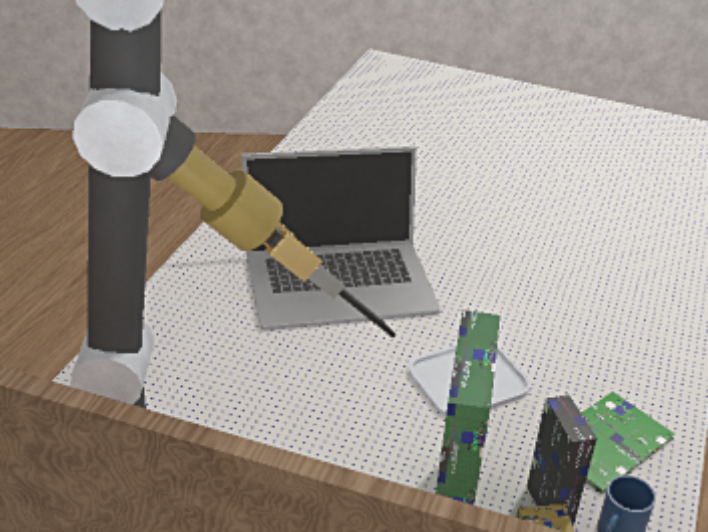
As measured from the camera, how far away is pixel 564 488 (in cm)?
137.3

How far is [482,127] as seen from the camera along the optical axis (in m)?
2.458

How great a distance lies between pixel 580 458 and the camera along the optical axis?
1.344 meters

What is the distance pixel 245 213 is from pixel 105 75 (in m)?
0.225

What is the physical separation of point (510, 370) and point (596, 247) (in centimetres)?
46.1

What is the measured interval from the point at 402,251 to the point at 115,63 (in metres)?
0.957

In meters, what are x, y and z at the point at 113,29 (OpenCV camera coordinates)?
(-0.254, -0.251, 1.097)

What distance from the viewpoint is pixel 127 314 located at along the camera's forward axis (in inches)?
53.03

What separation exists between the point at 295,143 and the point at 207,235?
1.398 feet

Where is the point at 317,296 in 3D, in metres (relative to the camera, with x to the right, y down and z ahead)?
(-0.065, 0.056, 1.848)

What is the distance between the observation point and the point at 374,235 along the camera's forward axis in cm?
197.8

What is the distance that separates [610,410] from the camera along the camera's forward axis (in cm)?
162.7

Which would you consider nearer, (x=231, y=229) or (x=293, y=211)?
(x=231, y=229)

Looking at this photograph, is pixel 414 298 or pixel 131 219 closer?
pixel 131 219

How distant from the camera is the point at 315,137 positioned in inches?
93.32

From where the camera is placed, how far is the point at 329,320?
70.58 inches
